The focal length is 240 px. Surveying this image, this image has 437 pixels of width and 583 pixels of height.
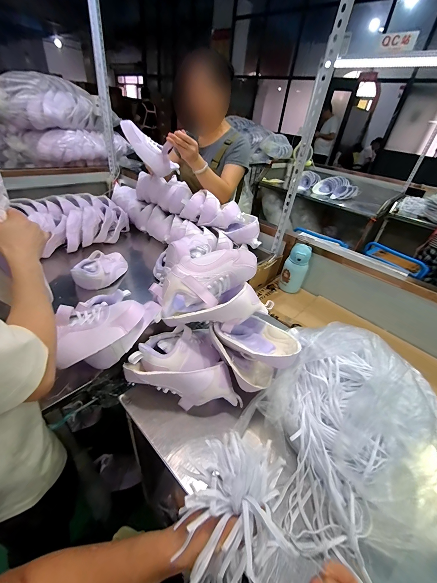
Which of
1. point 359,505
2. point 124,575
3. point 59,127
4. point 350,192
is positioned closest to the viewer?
point 124,575

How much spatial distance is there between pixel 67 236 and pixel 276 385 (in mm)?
917

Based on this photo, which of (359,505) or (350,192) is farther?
(350,192)

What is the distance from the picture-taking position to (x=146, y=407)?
0.519 m

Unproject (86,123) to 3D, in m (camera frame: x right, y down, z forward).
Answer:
(-0.775, -0.988, 1.434)

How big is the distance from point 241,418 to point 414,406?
1.025 feet

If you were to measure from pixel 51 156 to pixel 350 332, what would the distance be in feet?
5.501

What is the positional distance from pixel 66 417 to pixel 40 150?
1.456 metres

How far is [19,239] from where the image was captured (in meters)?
0.411

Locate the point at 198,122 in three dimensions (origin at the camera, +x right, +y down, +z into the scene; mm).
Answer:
(-102, -848, 1219)

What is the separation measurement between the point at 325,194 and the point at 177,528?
8.959 ft

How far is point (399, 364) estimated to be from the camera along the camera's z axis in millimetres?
454

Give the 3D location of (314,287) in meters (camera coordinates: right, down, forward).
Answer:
(0.358, -0.016, 0.911)

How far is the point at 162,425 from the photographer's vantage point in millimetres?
495

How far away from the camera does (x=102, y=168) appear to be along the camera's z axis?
1.531 m

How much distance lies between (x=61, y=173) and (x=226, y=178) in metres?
0.975

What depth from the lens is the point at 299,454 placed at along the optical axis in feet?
1.405

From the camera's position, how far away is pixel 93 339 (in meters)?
0.472

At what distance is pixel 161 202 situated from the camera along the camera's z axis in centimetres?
108.7

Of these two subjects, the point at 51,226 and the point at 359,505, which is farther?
the point at 51,226

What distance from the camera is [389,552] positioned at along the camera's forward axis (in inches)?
14.24

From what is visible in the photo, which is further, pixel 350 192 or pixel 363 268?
pixel 350 192

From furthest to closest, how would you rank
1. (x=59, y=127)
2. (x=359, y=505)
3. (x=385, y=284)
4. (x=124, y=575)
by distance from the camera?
(x=59, y=127) → (x=385, y=284) → (x=359, y=505) → (x=124, y=575)
